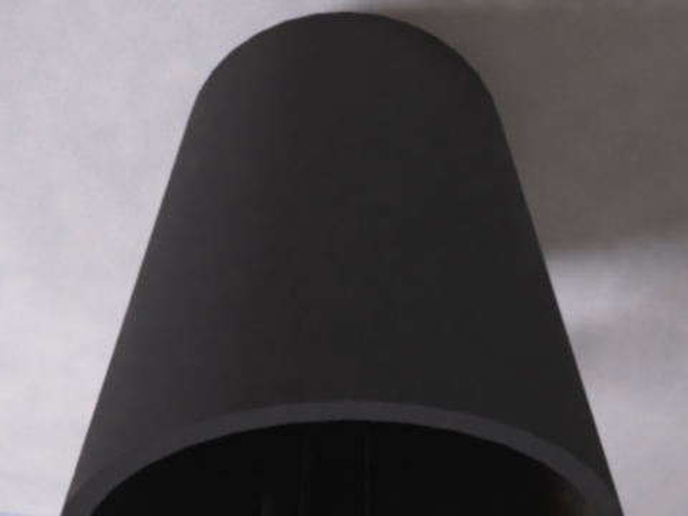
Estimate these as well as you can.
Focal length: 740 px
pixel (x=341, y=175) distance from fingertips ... 6 centimeters
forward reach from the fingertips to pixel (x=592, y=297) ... 7 centimeters
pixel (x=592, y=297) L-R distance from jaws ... 7 centimeters right
